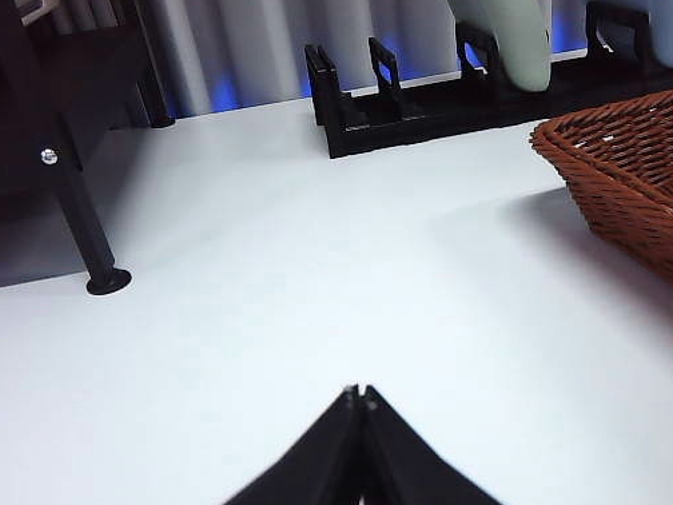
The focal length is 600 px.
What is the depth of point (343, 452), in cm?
10.0
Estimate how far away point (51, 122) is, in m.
0.34
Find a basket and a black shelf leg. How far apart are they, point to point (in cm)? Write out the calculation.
Basket: at (638, 159), depth: about 40.1 cm
Black shelf leg: at (107, 279), depth: about 39.7 cm
Difference across the image: about 35.7 cm
Depth difference = 40.1 - 39.7 = 0.4 cm
Straight-line distance = sqrt(difference across the image^2 + depth difference^2) = sqrt(35.7^2 + 0.4^2) = 35.7 cm
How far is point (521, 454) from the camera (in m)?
0.25
